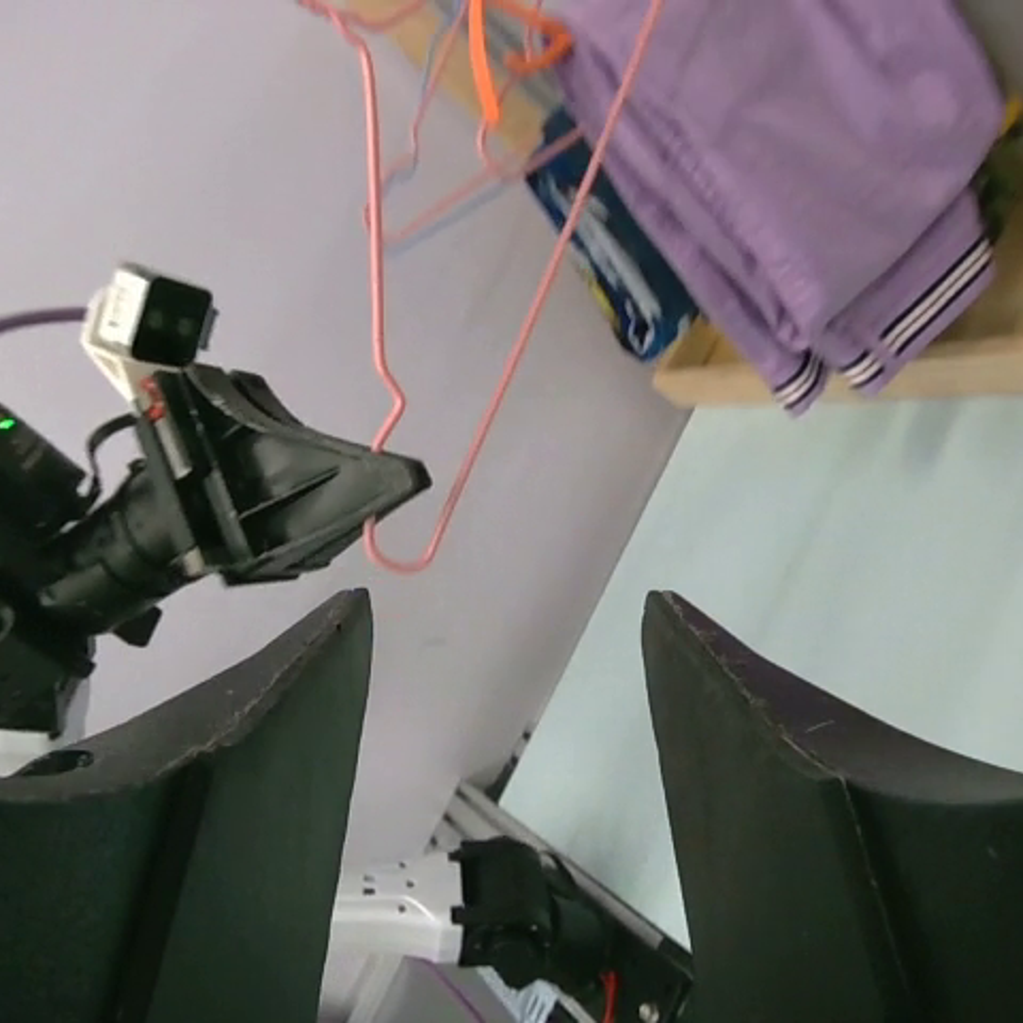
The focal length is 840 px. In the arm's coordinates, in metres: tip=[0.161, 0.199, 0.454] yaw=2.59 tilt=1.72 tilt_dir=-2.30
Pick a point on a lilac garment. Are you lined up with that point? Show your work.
Lilac garment: at (798, 148)
Where the gripper would land if it went straight down: right of the picture
Error right in the picture ≈ 0.093 m (measured parallel to the ground, though from here the point appears left of the landing spot)
Error up in the picture ≈ 0.415 m
Picture right, in the arm's axes = (cos(yaw), sin(yaw)) = (cos(2.59), sin(2.59)) = (-0.852, 0.524)
Picture up, in the arm's axes = (-sin(yaw), cos(yaw)) = (-0.524, -0.852)
Move = error right × picture right + error up × picture up = 0.093 × (-0.852, 0.524) + 0.415 × (-0.524, -0.852) = (-0.297, -0.305) m
Target = tip + move = (0.161, 0.199) + (-0.297, -0.305) = (-0.136, -0.106) m
Distance to move = √((-0.297)² + (-0.305)²) = 0.426 m
Lined up (within 0.02 m)? 0.426 ≥ 0.02, so no
